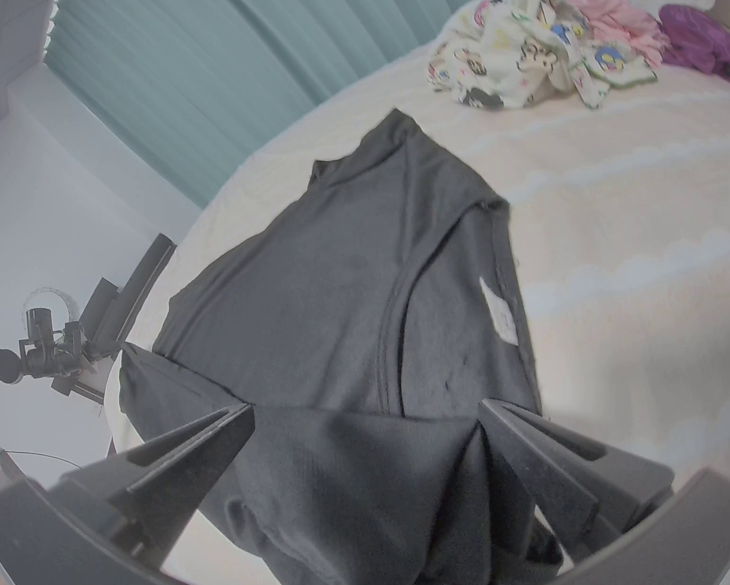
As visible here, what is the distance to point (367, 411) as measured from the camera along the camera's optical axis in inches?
4.63

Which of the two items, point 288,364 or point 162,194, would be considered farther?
point 162,194

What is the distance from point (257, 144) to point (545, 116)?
6.241 feet

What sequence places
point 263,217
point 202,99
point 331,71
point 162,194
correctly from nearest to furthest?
point 263,217 < point 331,71 < point 202,99 < point 162,194

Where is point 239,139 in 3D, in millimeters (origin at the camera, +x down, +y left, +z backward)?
(-1124, 926, -1492)

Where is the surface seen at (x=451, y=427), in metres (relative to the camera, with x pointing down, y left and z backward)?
(0.056, -0.036, -0.092)

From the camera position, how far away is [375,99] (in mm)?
460

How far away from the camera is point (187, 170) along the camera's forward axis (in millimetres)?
1753

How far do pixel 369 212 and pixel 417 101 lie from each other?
0.270m

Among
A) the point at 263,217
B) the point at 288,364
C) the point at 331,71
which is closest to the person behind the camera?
the point at 288,364

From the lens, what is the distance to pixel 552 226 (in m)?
0.115

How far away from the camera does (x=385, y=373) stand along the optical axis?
0.125 meters

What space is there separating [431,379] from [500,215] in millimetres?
103

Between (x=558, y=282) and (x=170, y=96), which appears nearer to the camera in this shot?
(x=558, y=282)

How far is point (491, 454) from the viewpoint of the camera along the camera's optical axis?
78 mm

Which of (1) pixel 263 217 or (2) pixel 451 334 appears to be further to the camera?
(1) pixel 263 217

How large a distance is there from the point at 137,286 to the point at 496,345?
2532 millimetres

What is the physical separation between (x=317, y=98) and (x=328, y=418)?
1.650 m

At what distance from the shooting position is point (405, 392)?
0.379ft

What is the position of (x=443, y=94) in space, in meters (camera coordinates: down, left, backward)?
(-0.287, -0.116, -0.286)

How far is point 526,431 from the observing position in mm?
63

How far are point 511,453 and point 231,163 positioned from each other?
226.8 centimetres

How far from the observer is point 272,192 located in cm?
44.5
